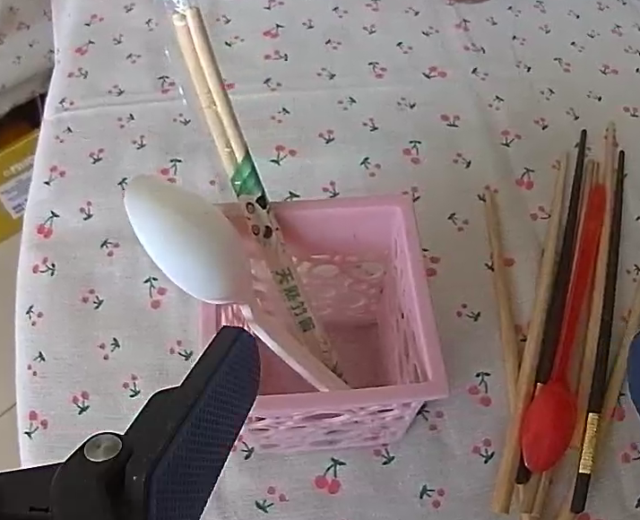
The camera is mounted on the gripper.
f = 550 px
the surface at (x=471, y=15) distance to camera:
416 millimetres
the surface at (x=635, y=157) distance to camera:
344 millimetres
the surface at (x=103, y=218) distance to camera:
319 millimetres
the surface at (x=70, y=446) distance to camera:
254 millimetres
the surface at (x=93, y=391) distance to camera:
269 millimetres
the surface at (x=299, y=270) distance to camera:
234 millimetres
